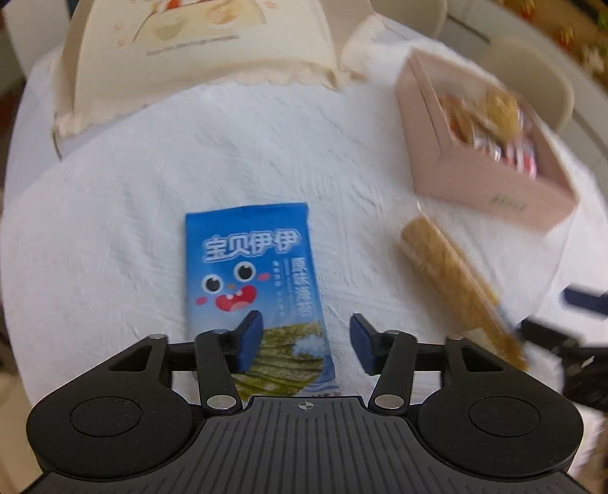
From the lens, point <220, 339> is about 9.6 cm away.
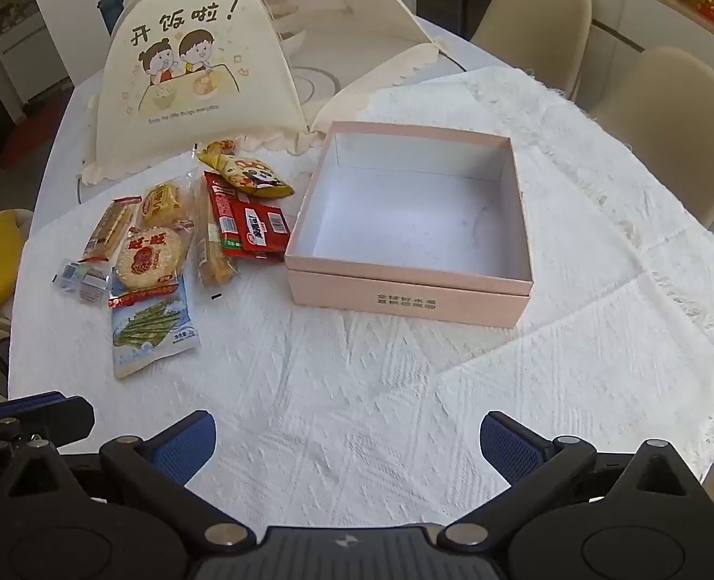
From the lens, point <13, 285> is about 85.0 cm away.
